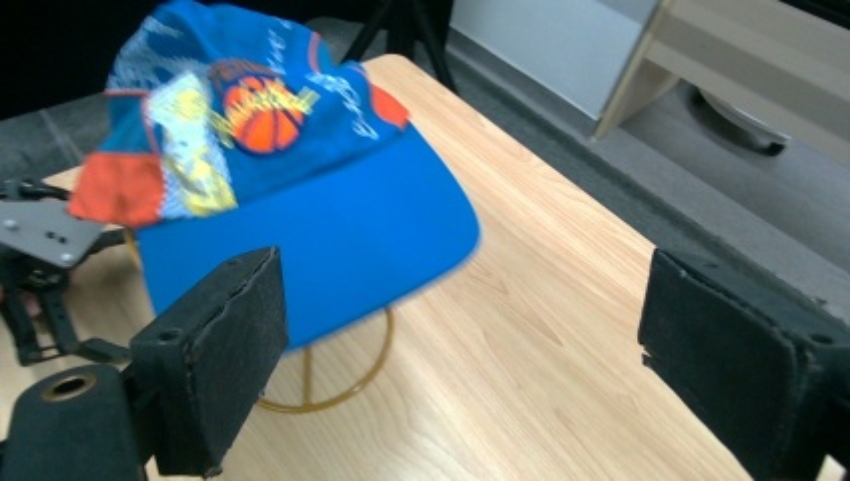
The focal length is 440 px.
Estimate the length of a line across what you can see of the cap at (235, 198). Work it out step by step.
Real span ≈ 13.7 cm
Opposite edges: (144, 279), (369, 82)
Apparent span = √((369 - 144)² + (279 - 82)²) = 299 px
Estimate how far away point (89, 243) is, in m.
0.308
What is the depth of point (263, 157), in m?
0.181
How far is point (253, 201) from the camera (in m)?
0.184
